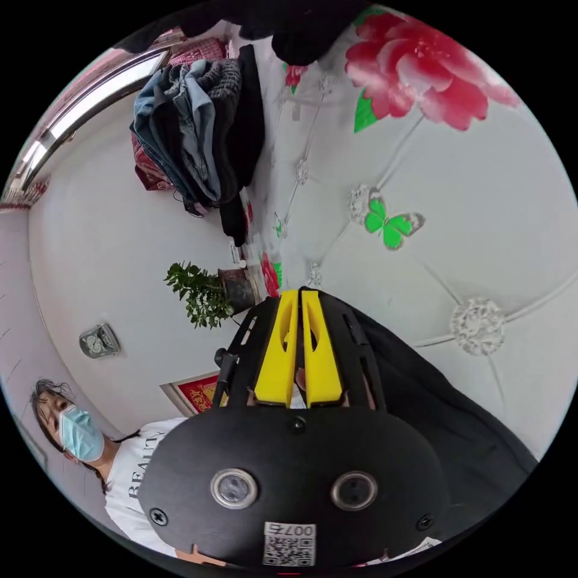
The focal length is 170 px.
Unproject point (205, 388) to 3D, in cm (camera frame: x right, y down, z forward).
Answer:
(-102.1, 113.8, 170.1)

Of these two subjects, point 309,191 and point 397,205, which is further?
point 309,191

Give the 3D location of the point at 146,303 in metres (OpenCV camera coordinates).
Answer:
(-1.239, 0.082, 1.135)

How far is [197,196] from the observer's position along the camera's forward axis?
1.363ft

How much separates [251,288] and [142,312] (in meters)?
1.088

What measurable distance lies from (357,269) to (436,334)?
0.325 feet

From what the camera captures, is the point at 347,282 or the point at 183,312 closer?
the point at 347,282

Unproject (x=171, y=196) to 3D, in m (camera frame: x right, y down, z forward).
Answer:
(-0.957, -0.783, 1.022)

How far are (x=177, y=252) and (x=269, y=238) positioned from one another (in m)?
1.123

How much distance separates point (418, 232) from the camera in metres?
0.093

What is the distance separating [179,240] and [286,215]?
125.4cm

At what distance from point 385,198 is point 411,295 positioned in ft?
0.263

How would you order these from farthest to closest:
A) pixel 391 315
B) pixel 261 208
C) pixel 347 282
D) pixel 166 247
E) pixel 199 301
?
1. pixel 166 247
2. pixel 199 301
3. pixel 261 208
4. pixel 347 282
5. pixel 391 315

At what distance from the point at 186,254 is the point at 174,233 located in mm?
207

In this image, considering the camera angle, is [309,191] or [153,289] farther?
[153,289]

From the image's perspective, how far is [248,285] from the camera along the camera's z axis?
3.239 feet

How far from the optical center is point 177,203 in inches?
41.78

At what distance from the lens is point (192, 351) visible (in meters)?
1.410

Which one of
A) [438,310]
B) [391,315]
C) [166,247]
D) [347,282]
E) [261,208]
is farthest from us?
[166,247]

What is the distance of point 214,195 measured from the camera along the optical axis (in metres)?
0.433

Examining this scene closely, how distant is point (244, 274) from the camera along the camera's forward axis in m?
1.199

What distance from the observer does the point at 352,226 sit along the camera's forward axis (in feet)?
0.516

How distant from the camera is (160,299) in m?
1.189
